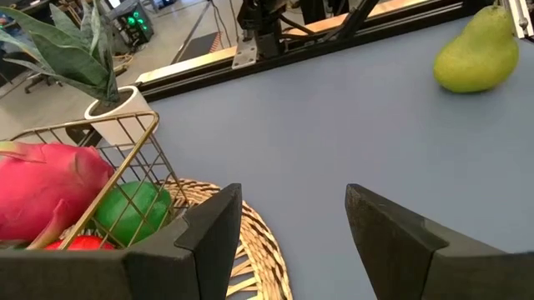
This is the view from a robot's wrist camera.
can u tell if the pink dragon fruit is left or right of gripper
Answer in a sentence.
=> Pretty sure it's left.
The pink dragon fruit: still ahead of the fingertips after they advance 0.064 metres in the direction they face?
=> Yes.
